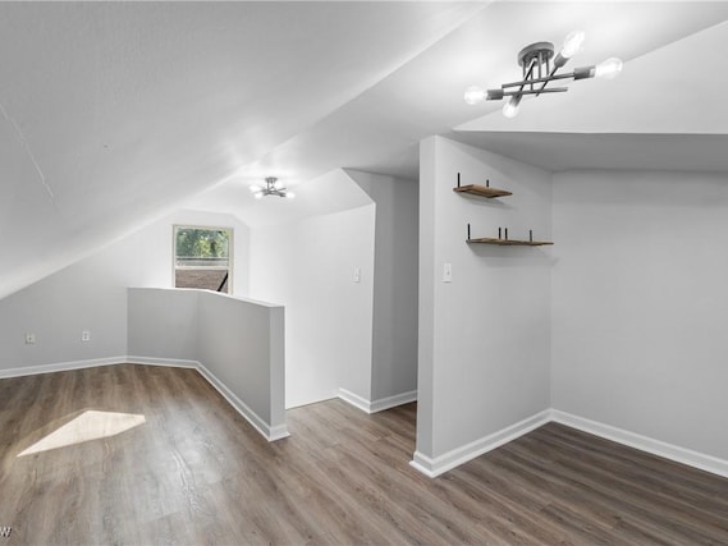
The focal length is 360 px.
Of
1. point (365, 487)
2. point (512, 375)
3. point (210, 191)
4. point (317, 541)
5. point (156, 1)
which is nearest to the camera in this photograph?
point (156, 1)

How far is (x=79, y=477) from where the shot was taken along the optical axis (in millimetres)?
2186

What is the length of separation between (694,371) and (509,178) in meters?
1.87

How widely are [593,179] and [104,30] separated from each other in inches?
138

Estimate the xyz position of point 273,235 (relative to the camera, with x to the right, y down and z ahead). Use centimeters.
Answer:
(-134, -54, 524)

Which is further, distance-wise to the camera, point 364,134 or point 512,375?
point 512,375

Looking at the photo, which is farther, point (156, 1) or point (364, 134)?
point (364, 134)

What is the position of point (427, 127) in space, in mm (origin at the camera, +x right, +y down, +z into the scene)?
(390, -899, 2253)

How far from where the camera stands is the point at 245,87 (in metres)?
0.79

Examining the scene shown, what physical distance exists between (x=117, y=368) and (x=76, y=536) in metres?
3.21

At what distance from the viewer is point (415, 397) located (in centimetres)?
373

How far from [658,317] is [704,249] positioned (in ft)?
1.81

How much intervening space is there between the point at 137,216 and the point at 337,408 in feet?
7.88

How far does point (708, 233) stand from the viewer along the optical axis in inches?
102

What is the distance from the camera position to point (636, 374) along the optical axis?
2.89 meters

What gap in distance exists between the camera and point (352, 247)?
12.1 ft

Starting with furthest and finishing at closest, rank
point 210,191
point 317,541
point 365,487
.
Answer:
1. point 210,191
2. point 365,487
3. point 317,541

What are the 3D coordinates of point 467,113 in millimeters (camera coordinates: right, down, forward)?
(584, -907, 2084)

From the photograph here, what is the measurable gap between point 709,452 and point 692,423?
7.2 inches

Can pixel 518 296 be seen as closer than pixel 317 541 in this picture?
No

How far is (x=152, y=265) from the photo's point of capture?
4.96 metres

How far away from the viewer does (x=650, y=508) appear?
214cm

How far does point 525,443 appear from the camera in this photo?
9.45 ft
